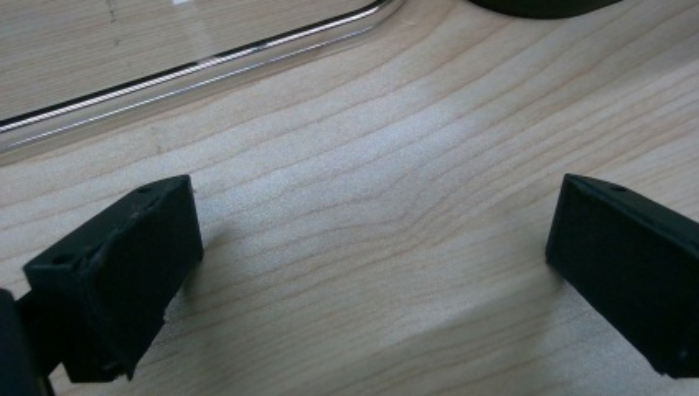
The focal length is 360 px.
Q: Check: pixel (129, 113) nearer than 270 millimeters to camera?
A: Yes.
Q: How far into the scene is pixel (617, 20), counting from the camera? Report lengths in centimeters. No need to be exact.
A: 13 centimeters.
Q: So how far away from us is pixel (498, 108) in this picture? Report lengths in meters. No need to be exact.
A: 0.12 meters.
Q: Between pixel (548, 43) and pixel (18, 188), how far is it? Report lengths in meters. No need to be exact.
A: 0.18 meters.
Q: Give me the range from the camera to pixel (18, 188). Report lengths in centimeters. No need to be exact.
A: 10 centimeters.
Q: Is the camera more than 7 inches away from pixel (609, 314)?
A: No.
